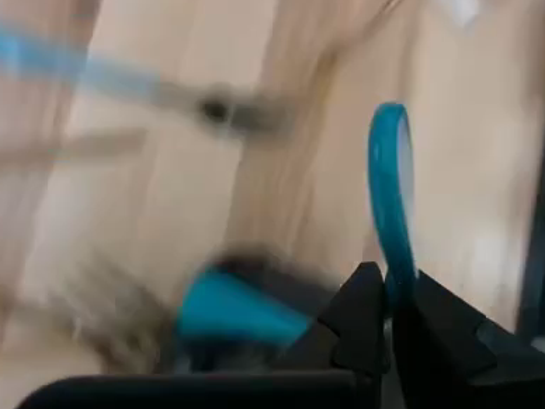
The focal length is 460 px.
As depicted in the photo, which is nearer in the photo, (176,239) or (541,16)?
(176,239)

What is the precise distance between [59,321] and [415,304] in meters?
0.207

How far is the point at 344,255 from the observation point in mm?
284

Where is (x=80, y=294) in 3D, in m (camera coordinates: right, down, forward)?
(-0.093, 0.044, 0.241)

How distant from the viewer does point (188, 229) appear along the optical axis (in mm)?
257

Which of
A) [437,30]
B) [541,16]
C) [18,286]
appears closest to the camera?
[18,286]

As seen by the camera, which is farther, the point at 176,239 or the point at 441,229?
the point at 441,229

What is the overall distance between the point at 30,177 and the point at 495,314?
1.005 feet

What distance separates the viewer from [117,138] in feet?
0.815

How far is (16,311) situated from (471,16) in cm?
33.9

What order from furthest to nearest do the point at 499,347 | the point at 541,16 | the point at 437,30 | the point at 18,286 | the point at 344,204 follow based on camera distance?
1. the point at 541,16
2. the point at 437,30
3. the point at 344,204
4. the point at 18,286
5. the point at 499,347

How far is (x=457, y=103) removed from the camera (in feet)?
1.032

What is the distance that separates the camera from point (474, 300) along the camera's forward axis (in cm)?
31.3

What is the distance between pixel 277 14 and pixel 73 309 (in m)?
0.197

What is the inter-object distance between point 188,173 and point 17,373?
0.403 ft

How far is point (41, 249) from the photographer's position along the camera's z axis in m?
0.237

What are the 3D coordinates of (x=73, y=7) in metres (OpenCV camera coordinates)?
(-0.098, -0.099, 0.245)

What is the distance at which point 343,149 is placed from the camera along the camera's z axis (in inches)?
11.28

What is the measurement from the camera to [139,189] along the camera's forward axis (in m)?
0.251

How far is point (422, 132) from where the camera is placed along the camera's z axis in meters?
0.305

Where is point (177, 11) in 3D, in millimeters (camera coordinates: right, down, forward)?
(-51, -106, 260)

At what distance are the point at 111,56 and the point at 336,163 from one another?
0.137 metres

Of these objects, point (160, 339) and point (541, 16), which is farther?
point (541, 16)
